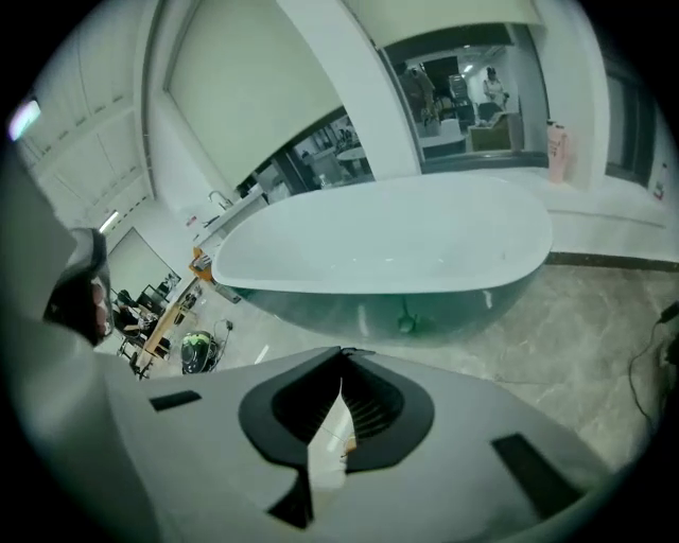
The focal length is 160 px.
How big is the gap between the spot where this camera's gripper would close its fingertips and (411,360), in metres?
0.673

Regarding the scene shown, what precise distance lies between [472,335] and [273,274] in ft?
3.296

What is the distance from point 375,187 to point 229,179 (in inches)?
61.06

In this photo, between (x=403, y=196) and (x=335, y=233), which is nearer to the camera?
(x=403, y=196)

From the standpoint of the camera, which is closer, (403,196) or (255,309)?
(403,196)

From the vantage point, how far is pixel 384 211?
0.729 meters

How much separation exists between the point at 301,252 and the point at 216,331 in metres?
1.493

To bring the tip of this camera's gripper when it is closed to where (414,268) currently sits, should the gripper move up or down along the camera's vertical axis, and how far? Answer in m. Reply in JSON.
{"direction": "up", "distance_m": 0.053}

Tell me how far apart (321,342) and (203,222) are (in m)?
2.589

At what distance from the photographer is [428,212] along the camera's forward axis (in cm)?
62.2

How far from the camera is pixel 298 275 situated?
3.012 feet

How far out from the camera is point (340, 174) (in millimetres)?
1233

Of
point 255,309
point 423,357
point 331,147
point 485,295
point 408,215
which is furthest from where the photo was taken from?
point 255,309

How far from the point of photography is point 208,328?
1.620 metres

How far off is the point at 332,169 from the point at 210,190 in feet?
4.373

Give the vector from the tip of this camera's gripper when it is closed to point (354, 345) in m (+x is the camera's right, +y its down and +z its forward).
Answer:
(0.078, 0.332, 0.650)

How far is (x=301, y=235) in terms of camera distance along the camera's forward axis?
943 mm

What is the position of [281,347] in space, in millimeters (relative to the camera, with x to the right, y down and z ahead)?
(-388, 517, 955)

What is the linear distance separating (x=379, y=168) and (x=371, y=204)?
0.174m

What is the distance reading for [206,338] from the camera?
3.756 ft

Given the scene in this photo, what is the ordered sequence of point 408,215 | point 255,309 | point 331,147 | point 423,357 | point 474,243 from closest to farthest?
point 474,243 → point 423,357 → point 408,215 → point 331,147 → point 255,309

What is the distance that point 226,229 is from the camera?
877 mm

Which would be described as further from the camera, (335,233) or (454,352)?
(335,233)

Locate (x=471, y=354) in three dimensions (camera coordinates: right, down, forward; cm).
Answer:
(52.6, 34.6, 49.0)

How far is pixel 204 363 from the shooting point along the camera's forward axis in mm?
1010

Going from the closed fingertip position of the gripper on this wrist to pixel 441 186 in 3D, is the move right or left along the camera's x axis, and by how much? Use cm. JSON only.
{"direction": "right", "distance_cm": 40.8}

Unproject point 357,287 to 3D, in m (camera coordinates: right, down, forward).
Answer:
(0.030, 0.035, 0.289)
